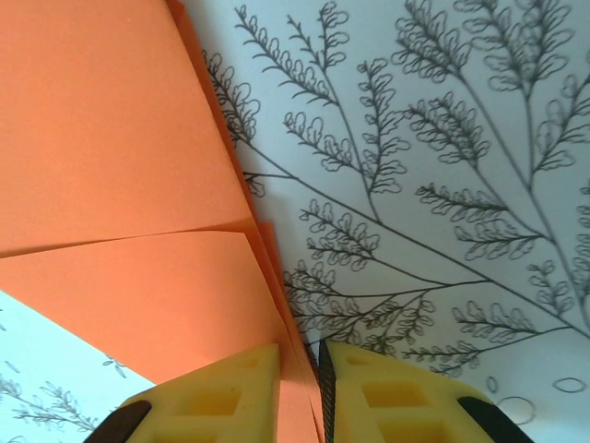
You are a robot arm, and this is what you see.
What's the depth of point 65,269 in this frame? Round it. About 0.10 m.
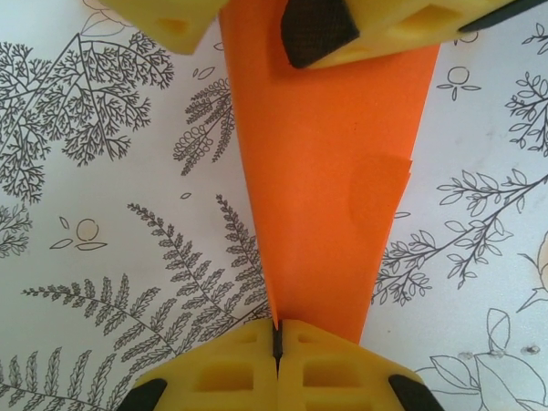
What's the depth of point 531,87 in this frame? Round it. About 0.10 m.
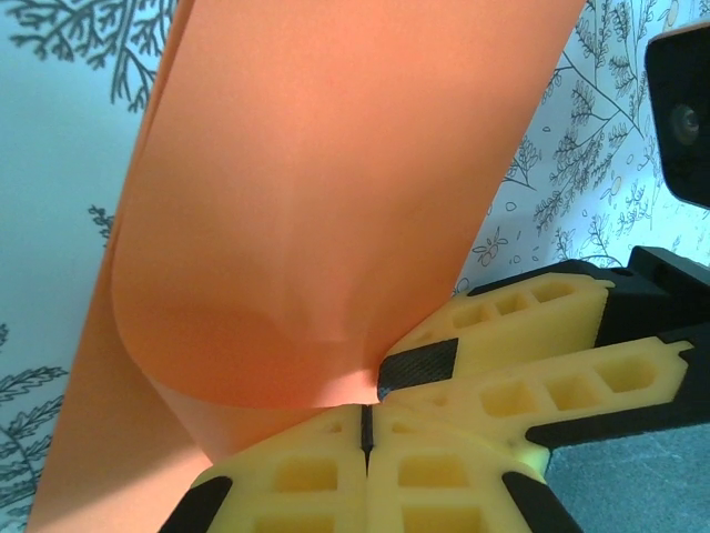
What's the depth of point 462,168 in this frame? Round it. About 0.12 m.
